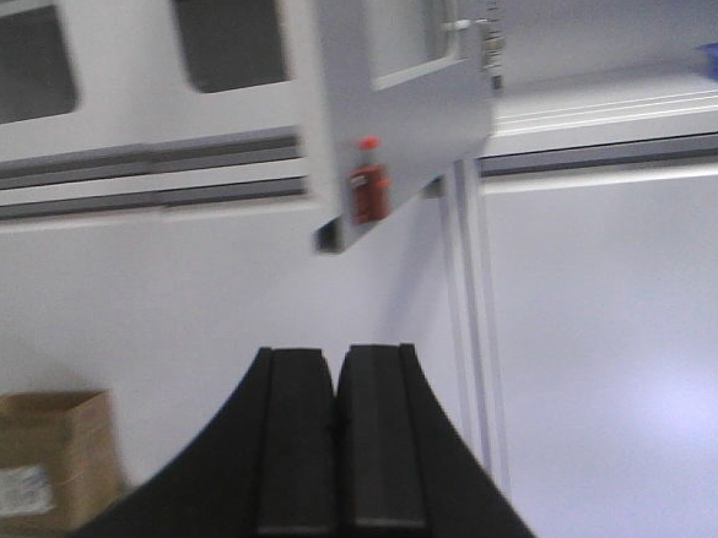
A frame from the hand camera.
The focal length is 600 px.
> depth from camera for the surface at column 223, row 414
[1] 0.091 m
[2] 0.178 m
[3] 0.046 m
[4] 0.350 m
[1] 0.091 m
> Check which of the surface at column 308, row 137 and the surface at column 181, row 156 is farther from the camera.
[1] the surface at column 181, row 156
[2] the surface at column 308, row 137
[1] the surface at column 181, row 156
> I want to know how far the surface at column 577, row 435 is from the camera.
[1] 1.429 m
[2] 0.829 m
[2] 0.829 m
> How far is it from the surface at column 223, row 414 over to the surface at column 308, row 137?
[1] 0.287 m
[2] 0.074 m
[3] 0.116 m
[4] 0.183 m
[1] 0.287 m
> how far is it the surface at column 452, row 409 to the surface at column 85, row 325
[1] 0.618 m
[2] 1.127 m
[1] 0.618 m
